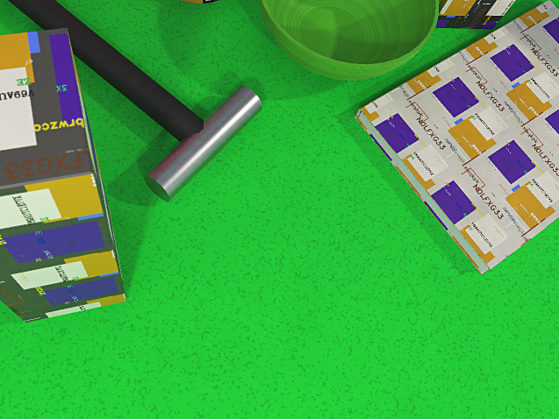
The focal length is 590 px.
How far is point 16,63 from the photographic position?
23.6 cm

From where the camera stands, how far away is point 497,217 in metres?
0.485

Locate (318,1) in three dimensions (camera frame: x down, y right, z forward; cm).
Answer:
(-19.2, 3.5, 54.9)

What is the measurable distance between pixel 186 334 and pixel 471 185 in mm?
258

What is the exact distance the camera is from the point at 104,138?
46.6 cm

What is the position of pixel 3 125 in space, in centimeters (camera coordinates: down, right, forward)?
(-3.2, -10.6, 22.5)

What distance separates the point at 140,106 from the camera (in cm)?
46.5

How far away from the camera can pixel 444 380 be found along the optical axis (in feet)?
1.452

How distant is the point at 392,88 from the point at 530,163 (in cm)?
13.3

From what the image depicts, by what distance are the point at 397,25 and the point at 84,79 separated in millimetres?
277

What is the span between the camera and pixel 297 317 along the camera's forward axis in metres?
0.440

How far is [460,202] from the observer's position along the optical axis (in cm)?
48.4

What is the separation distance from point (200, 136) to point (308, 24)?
0.541 feet

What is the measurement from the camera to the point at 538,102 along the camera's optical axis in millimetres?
537

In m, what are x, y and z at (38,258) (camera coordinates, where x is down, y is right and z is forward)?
(0.024, -0.121, 0.294)

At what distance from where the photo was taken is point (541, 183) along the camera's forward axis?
505mm

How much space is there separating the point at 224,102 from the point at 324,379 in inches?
8.84
